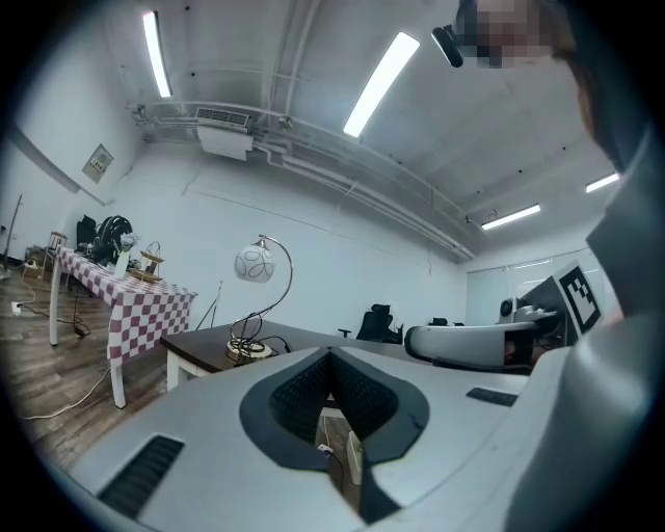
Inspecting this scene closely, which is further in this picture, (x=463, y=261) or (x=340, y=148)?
(x=463, y=261)

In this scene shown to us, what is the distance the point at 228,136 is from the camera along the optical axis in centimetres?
157.7

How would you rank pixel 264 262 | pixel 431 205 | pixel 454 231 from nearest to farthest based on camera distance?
pixel 264 262 → pixel 431 205 → pixel 454 231

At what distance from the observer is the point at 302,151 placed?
2.278 meters

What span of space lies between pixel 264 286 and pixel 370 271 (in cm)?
171.8

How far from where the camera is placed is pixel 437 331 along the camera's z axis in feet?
0.348

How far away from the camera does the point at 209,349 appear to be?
371mm

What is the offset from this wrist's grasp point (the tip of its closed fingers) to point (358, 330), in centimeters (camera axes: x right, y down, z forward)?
(43.5, 101.6, 231.6)

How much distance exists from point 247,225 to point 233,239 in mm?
288

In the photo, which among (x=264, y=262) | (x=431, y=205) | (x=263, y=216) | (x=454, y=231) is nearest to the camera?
(x=264, y=262)

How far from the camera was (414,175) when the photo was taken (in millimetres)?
1915

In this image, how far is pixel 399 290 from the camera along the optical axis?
2.801 metres

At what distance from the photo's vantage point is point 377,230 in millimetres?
2846

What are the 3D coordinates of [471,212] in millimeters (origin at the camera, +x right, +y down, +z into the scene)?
(3185, -1218, 2782)

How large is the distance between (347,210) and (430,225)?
158.2 cm

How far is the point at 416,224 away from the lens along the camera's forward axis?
266.3 cm

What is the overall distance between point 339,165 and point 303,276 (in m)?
2.006

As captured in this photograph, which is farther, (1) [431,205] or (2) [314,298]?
(1) [431,205]

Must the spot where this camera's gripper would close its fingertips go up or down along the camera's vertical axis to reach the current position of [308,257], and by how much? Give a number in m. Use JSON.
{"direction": "up", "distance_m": 0.181}

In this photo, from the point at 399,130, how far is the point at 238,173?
2.662 metres

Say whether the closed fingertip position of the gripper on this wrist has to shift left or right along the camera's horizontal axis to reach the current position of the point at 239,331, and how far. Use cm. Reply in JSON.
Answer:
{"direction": "left", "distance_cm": 44.0}

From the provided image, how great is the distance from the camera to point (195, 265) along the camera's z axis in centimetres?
178.3

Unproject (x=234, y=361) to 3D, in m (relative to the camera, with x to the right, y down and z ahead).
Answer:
(-0.277, 0.273, 0.363)

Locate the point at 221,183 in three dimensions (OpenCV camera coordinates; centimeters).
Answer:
(-174.7, -131.1, 202.3)

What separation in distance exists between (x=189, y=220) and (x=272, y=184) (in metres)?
1.408

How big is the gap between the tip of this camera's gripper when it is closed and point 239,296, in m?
2.272

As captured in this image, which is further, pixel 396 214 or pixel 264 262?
pixel 396 214
